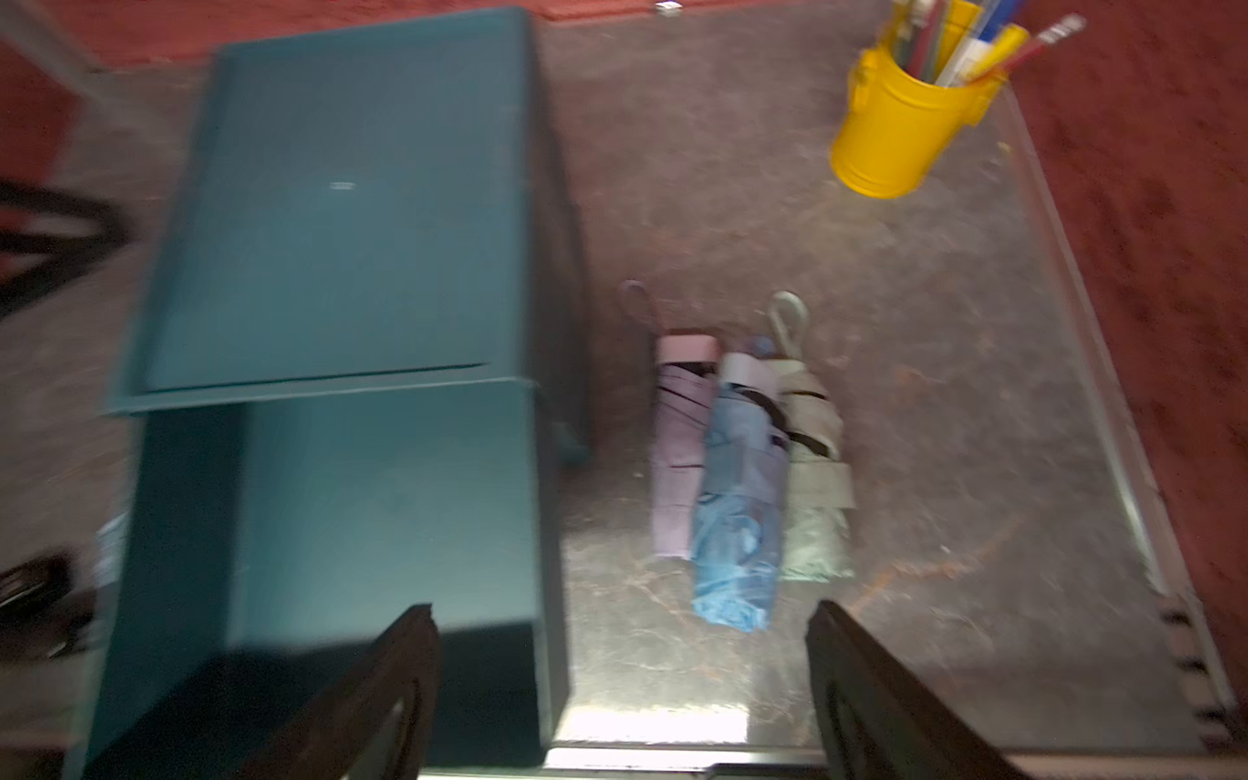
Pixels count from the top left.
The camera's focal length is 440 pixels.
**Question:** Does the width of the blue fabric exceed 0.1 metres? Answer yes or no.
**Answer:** No

